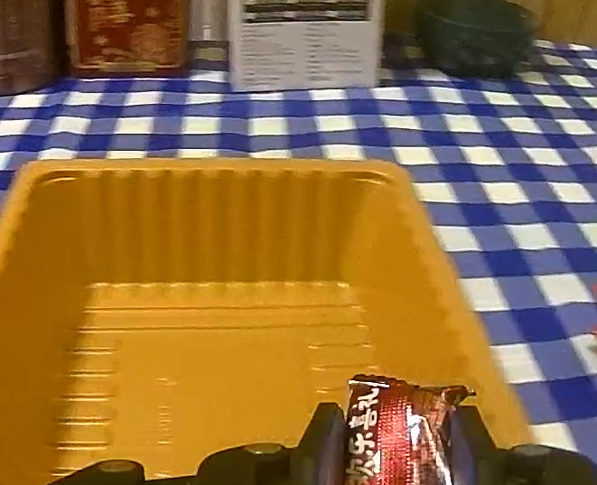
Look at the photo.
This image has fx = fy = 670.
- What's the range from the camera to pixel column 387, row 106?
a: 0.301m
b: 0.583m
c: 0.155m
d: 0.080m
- b: 0.583m
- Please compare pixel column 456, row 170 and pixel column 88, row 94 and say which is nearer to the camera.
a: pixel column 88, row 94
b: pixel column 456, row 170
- b: pixel column 456, row 170
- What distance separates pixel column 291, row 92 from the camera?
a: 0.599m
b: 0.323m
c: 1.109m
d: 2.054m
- a: 0.599m
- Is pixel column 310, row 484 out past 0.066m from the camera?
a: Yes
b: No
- a: Yes
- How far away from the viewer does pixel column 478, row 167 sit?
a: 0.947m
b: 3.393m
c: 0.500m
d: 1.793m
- c: 0.500m
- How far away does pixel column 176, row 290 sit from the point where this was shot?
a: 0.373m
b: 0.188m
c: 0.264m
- a: 0.373m
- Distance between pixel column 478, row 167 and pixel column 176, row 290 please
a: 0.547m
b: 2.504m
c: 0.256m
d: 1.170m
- c: 0.256m
